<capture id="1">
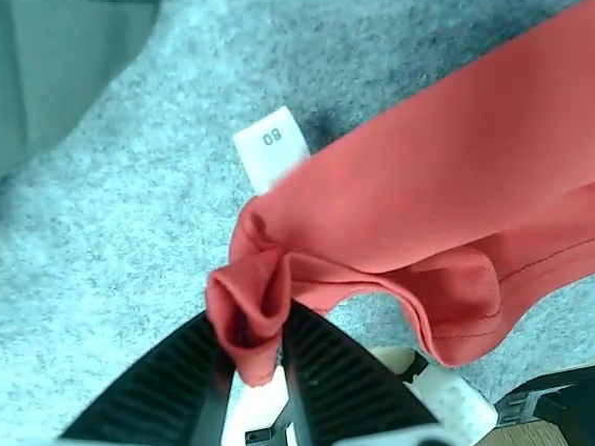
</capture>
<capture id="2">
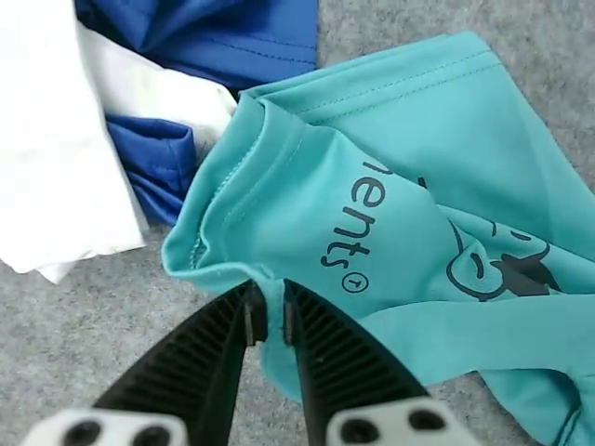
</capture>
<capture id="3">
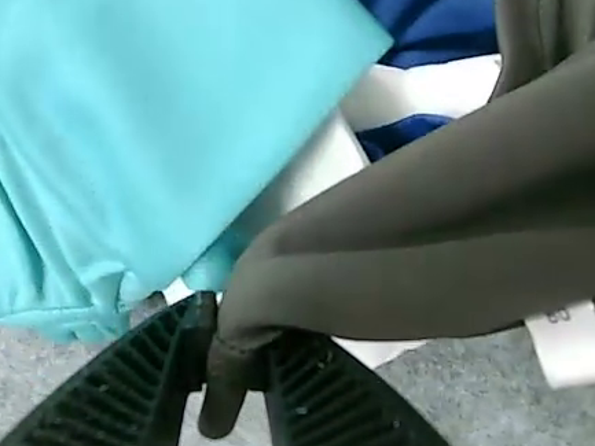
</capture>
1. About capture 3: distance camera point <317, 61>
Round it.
12 centimeters from the camera.
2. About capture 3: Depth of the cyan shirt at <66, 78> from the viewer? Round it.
It's about 13 centimeters away.
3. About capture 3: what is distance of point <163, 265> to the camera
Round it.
Close to 14 centimeters.
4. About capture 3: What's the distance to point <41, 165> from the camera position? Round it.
I'd say 14 centimeters.
